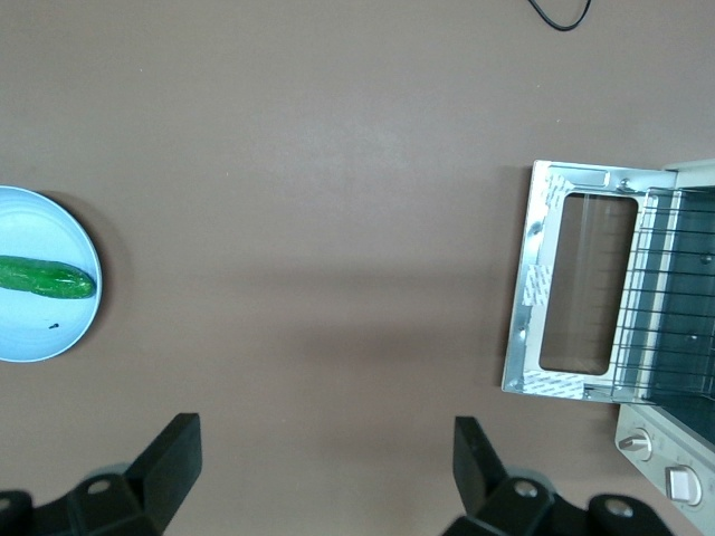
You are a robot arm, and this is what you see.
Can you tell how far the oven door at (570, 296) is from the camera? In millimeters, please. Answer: 562 millimeters
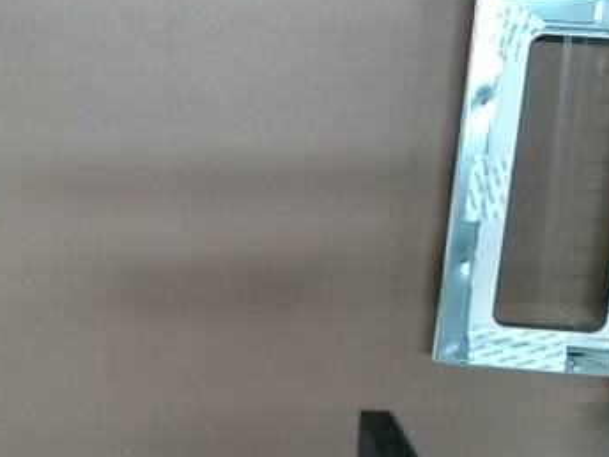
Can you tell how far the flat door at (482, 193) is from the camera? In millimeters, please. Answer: 530 millimeters
